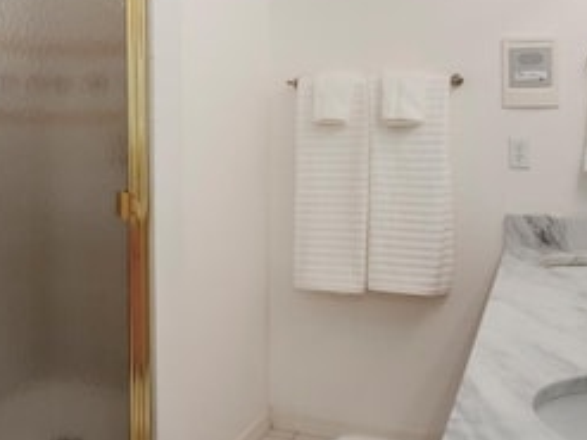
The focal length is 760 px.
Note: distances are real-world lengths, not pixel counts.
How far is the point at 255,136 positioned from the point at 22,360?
1170mm

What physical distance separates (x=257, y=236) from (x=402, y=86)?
776mm

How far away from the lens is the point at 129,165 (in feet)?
7.55

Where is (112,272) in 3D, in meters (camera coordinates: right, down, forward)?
(-0.57, 0.16, 2.35)

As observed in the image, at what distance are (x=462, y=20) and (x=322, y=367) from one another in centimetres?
140

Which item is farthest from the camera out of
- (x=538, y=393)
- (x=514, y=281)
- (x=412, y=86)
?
(x=412, y=86)

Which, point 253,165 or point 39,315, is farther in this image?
point 253,165

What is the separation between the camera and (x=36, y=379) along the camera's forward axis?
231 cm

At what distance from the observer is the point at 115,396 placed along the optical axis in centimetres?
240

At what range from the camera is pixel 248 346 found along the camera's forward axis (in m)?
2.92

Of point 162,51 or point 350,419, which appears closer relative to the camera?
point 162,51

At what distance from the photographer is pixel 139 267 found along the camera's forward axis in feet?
7.68

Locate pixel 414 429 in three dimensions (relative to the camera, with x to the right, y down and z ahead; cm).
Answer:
(42, 75, 304)

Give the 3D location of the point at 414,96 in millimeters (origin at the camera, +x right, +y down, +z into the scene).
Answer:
(403, -432, 2707)

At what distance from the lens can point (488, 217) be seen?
2859mm

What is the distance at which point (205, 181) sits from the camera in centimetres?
250

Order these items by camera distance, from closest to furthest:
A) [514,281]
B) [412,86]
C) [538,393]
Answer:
[538,393] → [514,281] → [412,86]

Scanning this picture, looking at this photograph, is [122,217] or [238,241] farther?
[238,241]

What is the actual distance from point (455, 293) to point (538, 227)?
0.37 metres

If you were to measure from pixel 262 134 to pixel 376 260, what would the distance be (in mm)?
628

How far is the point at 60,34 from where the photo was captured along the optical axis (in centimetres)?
217

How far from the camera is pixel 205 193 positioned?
250 centimetres

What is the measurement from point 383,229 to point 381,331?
1.42 feet
